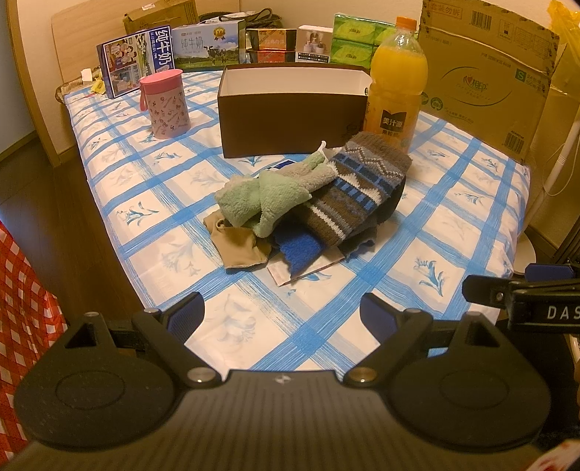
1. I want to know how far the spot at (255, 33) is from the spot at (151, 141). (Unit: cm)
62.1
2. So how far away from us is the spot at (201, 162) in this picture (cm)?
45.1
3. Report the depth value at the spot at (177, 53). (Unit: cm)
84.3
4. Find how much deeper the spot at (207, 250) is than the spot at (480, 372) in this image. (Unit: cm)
27.4
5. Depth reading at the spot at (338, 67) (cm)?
57.4
